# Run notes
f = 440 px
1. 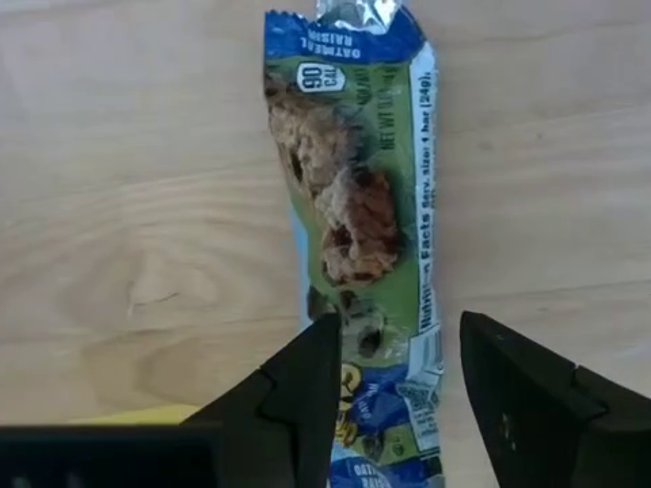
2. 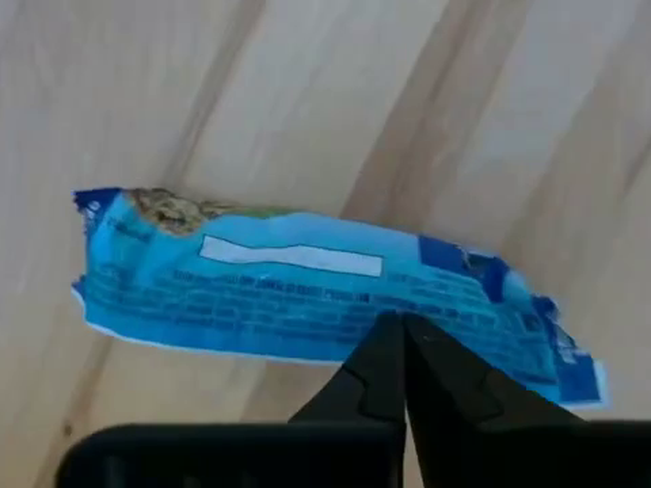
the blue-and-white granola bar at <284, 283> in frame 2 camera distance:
11 centimeters
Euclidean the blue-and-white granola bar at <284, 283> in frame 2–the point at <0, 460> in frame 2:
13 centimeters
